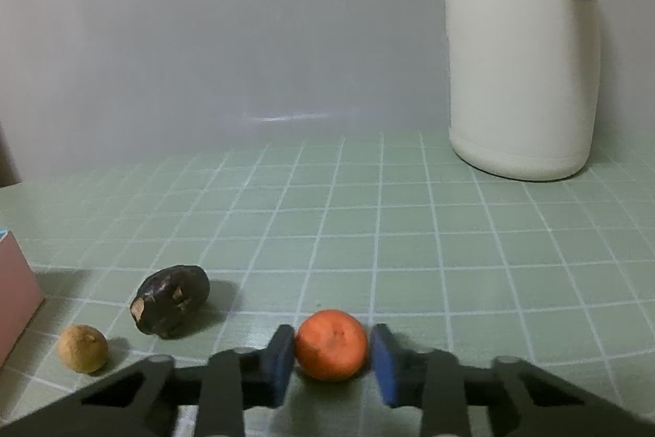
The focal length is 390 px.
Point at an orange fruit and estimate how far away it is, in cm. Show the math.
Pixel: (330, 348)
Endpoints: (331, 309), (331, 381)
Size in the image = 381 - 309 = 72 px
Actual size ≈ 2.9 cm
Depth = focal length * actual size / size in the image = 390 * 2.9 / 72 = 15.7 cm
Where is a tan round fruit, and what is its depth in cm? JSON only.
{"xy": [82, 348], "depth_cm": 16.0}
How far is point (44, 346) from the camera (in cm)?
18.7
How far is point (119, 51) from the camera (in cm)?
39.1
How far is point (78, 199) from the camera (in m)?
0.36
